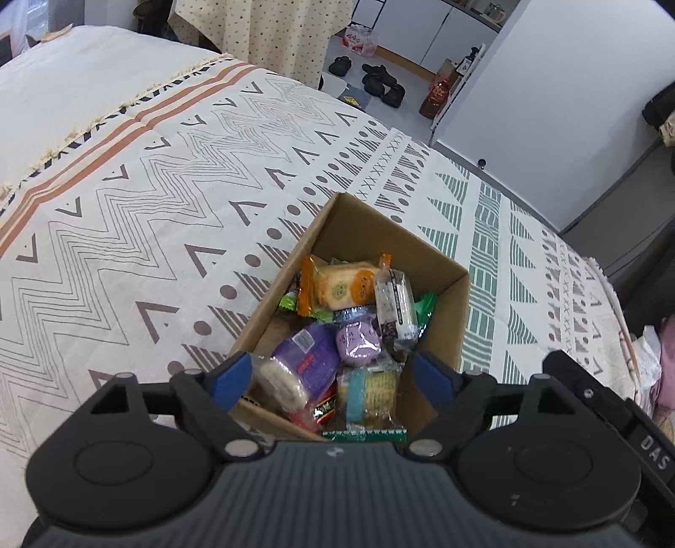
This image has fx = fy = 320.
Q: Which is nearest the camera out of the spot at (189, 299) and the spot at (530, 65)?
A: spot at (189, 299)
Q: How much distance separates the camera from the patterned quilted bedspread at (148, 202)? Measure in inches. Just the number.
A: 12.5
Q: Need depth of the spot at (498, 74) from the camera. Measure in inches. Just the number.
A: 40.7
Q: At what distance from the camera does the spot at (411, 275) appear? Measure in inches. Just the number.
A: 12.3
Q: what is distance of the spot at (462, 134) to the camera
Measure in inches. Just the number.
A: 53.4
Q: How far back from the lens is the spot at (279, 321)? Measure in inches. Just the number.
A: 11.4
